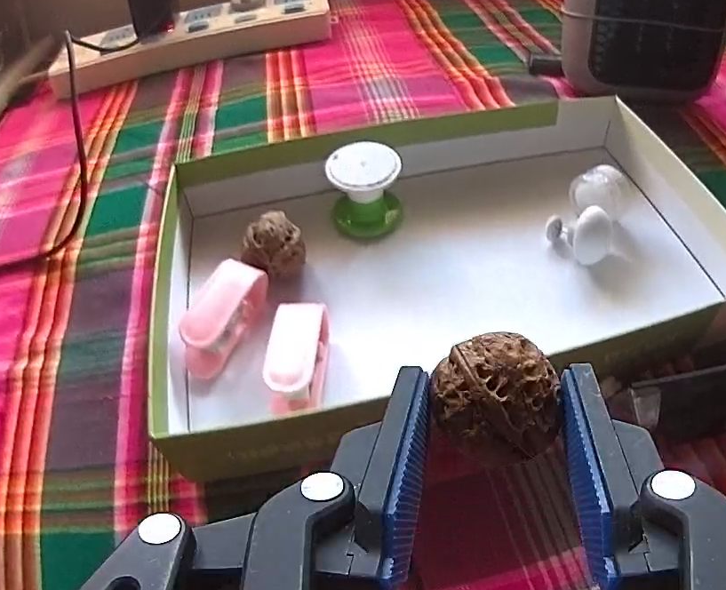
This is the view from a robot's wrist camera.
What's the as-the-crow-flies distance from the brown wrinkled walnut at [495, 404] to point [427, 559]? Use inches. 3.3
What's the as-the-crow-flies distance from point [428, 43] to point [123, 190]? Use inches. 10.3
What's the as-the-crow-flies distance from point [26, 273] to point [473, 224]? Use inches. 9.6
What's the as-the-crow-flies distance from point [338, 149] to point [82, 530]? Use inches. 8.1
